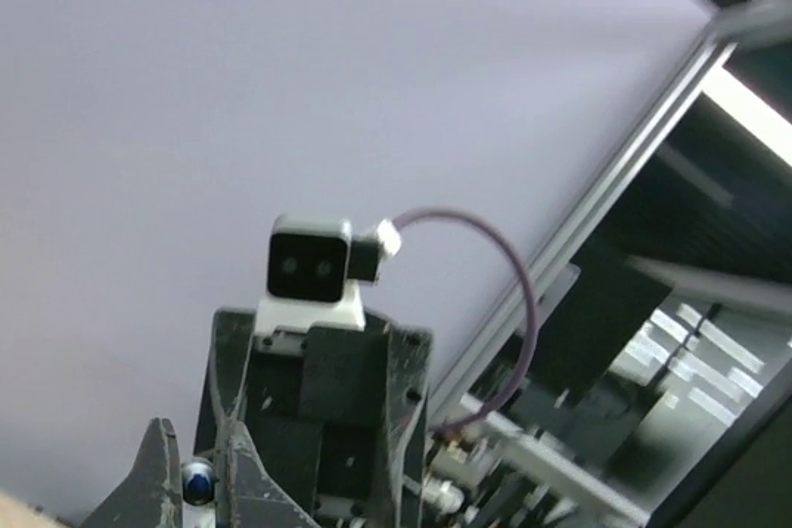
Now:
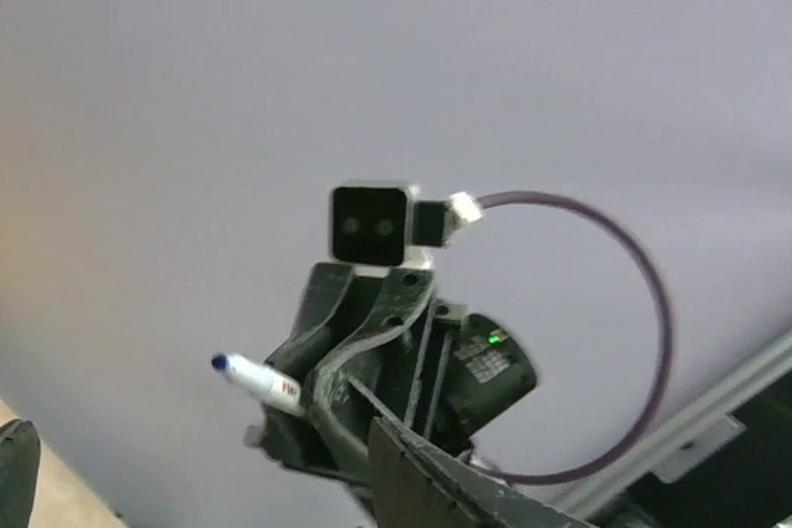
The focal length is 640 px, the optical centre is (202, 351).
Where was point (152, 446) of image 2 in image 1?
[55, 431]
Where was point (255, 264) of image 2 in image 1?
[111, 223]
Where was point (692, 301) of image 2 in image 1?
[519, 168]
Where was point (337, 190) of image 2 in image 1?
moved
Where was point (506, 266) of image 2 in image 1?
[351, 171]
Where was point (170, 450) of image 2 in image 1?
[74, 431]
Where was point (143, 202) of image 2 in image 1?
out of view
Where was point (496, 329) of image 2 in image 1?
moved
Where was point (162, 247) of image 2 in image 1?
[10, 227]
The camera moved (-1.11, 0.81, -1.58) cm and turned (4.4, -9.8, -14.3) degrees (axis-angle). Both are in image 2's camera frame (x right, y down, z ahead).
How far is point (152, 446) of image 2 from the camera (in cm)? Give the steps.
Match in image 1: (55, 431)
Lens distortion: small
Without the rotation = (55, 431) rotated by (-4.4, 9.8, 14.3) degrees = (144, 453)
Shift in x = 144 - 152 = -8 px, too small to triangulate
Depth by eye: about 87.1 cm
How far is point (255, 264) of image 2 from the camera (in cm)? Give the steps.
Match in image 1: (111, 223)
Lens distortion: small
Without the rotation = (111, 223) rotated by (-4.4, 9.8, 14.3) degrees = (248, 269)
Shift in x = 248 - 255 = -7 px, too small to triangulate
Depth by eye: about 79.9 cm
